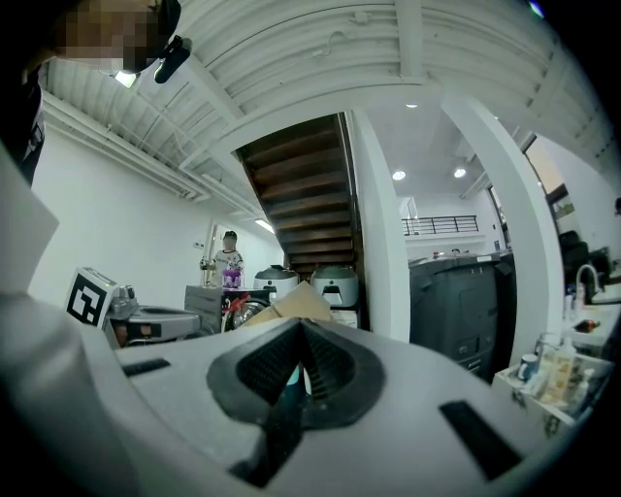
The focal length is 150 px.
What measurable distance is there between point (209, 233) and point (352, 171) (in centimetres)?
271.6

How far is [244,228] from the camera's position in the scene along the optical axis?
3.310 meters

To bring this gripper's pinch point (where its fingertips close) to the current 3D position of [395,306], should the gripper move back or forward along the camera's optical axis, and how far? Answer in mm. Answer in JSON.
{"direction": "forward", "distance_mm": 493}

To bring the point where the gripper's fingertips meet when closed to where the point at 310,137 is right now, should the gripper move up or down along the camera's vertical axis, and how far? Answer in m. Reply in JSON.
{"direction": "up", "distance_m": 1.211}

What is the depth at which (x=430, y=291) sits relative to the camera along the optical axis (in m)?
0.634

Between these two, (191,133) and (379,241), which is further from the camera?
(191,133)

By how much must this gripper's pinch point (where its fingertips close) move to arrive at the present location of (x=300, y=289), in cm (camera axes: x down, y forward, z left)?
(19.4, 72.5, 1.4)

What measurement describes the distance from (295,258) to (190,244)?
1.927m

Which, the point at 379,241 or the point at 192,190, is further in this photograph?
the point at 192,190

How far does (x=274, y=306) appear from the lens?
0.516m

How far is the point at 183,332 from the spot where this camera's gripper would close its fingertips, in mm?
182

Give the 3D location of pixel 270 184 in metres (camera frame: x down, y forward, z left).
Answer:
(-0.861, 1.899, 0.463)

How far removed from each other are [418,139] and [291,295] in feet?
17.578

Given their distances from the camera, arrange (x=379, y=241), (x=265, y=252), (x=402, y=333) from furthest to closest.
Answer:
1. (x=265, y=252)
2. (x=379, y=241)
3. (x=402, y=333)

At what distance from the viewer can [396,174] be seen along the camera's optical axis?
4590 millimetres

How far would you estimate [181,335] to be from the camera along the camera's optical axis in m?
0.151

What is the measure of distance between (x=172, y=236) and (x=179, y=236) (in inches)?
5.25

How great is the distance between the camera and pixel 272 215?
2137 mm

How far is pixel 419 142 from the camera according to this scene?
10.237 ft

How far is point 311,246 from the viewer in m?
2.513

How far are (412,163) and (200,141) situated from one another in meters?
5.979

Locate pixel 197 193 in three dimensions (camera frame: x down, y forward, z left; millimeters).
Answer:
(-892, 2034, 1761)

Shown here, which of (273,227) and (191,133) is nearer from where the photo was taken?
(191,133)

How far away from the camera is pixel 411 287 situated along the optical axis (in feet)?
2.557

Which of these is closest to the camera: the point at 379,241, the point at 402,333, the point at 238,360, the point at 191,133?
the point at 238,360

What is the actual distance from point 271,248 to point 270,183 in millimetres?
2520

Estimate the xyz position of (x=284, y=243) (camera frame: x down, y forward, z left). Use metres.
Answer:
(-0.074, 2.518, 0.333)
